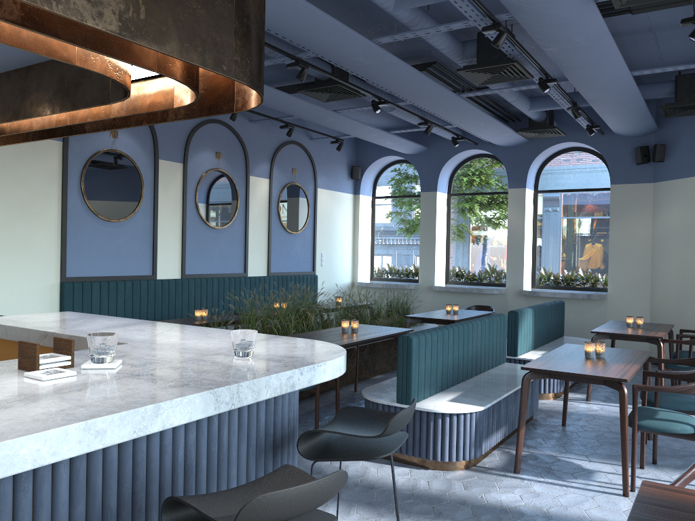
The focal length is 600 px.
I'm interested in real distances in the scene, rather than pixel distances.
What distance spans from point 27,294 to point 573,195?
26.7 ft

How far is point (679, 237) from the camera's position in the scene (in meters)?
8.42

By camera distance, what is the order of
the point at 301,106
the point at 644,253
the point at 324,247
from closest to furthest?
the point at 301,106 → the point at 644,253 → the point at 324,247

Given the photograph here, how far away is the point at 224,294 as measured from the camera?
8622 millimetres

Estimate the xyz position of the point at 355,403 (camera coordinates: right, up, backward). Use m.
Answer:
(0.09, -1.46, -6.16)

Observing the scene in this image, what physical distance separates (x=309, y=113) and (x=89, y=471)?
679 cm

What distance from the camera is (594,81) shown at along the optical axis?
6.28 meters

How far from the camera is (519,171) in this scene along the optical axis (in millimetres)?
10002

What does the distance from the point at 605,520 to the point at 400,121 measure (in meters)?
8.20

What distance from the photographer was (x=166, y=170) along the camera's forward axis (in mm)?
7769

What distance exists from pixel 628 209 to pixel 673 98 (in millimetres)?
1669

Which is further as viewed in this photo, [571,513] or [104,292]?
[104,292]

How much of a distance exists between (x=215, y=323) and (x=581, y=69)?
14.3 feet

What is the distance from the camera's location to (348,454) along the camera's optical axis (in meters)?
2.26

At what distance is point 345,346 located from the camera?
17.9ft

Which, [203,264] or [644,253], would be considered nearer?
[203,264]

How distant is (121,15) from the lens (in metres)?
1.91

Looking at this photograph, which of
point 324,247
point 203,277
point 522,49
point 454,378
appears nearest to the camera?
point 454,378

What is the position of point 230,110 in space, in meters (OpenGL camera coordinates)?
(-0.57, 0.73, -2.93)

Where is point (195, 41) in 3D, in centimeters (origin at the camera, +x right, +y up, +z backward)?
(-55, 79, -218)

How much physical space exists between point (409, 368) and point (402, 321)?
4284 millimetres

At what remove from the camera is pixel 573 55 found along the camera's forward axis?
18.0 ft

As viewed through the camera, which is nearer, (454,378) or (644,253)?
(454,378)
